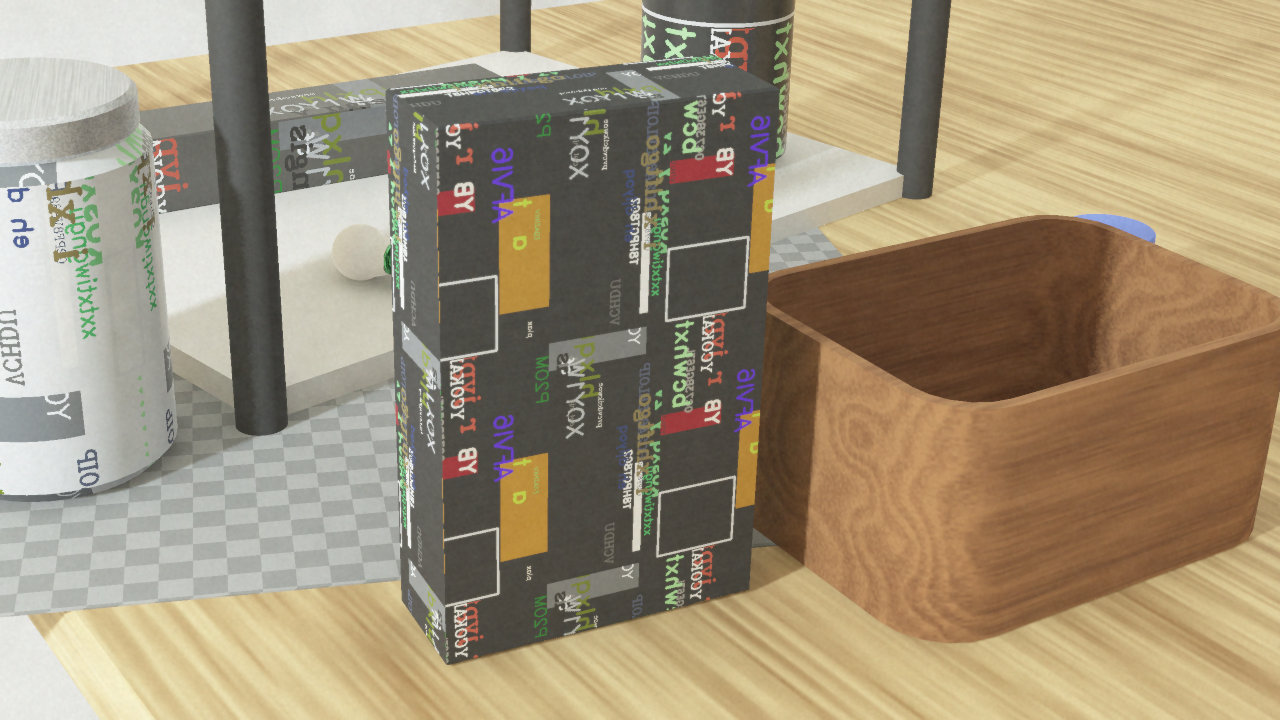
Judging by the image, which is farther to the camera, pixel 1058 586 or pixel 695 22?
pixel 695 22

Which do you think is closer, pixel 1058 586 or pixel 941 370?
pixel 1058 586

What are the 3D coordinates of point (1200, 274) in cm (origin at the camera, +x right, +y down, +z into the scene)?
(19.5, -3.0, 63.2)

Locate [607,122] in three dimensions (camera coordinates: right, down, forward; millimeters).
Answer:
(-9, -64, 492)

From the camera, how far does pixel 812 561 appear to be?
594 mm

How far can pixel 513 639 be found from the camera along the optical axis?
0.547 metres

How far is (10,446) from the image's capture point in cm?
60.7

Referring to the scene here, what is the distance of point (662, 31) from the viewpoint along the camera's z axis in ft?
2.936

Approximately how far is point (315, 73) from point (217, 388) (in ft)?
1.501

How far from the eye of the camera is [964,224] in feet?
2.957

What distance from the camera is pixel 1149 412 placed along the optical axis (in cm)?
56.4

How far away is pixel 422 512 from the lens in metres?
0.536

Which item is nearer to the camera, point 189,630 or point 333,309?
point 189,630

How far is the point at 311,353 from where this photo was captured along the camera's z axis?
71.1 cm

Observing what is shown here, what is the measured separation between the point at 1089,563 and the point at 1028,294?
14.2cm

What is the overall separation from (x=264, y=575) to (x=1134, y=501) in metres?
0.279

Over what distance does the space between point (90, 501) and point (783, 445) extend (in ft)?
0.782
